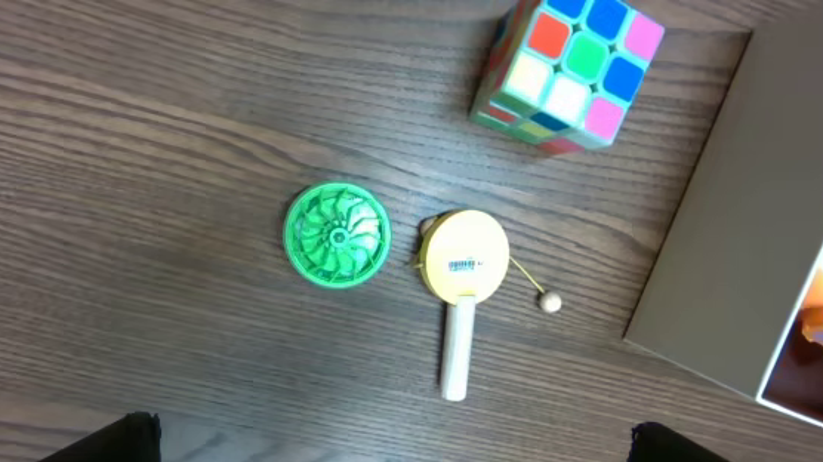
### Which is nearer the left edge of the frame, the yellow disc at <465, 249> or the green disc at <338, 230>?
The green disc.

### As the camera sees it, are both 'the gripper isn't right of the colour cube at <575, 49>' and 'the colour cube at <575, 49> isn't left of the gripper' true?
Yes.

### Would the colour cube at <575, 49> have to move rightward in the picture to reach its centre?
No.

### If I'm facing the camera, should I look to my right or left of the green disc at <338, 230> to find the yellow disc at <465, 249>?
Left.

